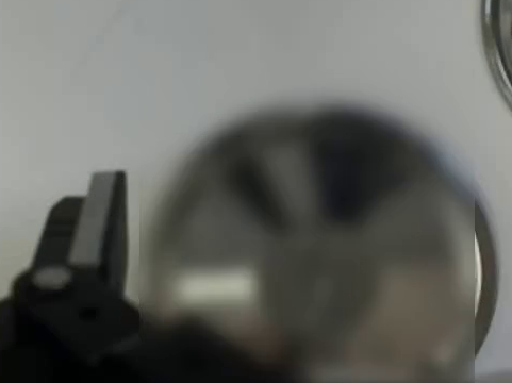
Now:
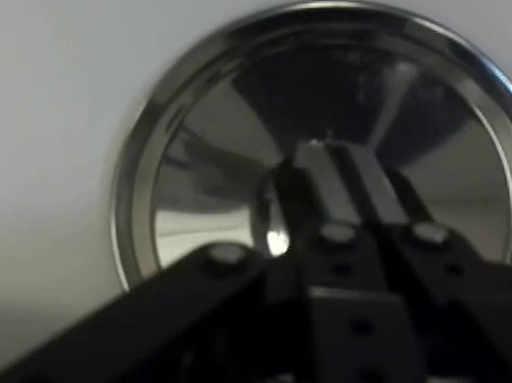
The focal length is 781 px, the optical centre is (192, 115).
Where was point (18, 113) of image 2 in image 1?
[26, 182]
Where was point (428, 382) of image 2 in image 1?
on the gripper
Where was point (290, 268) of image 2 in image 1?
on the gripper
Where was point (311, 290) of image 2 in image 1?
on the gripper
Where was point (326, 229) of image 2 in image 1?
on the gripper
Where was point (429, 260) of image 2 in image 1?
on the gripper
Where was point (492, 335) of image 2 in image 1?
on the gripper
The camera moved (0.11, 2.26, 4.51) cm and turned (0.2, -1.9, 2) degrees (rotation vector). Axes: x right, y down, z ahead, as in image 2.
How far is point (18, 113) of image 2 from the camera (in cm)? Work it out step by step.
In image 1: (26, 182)
Lens distortion: small
With the camera's turn undone = (26, 182) rotated by (-0.2, 1.9, -2) degrees = (55, 190)
Parallax in y = 190 − 113 = 77 px
Pixels from centre = 190 − 115 = 75 px
Depth = (focal length × move down − pixels from centre × move ahead) ÷ parallax = (781 × 2.26 − 75 × 4.51) ÷ 77 = (1765.06 − 338.25) ÷ 77 = 1426.81 ÷ 77 = 18.5 cm
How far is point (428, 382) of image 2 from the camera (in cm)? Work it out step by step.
In image 1: it moves with the camera, so can't triangulate
Depth ≈ 9.0 cm
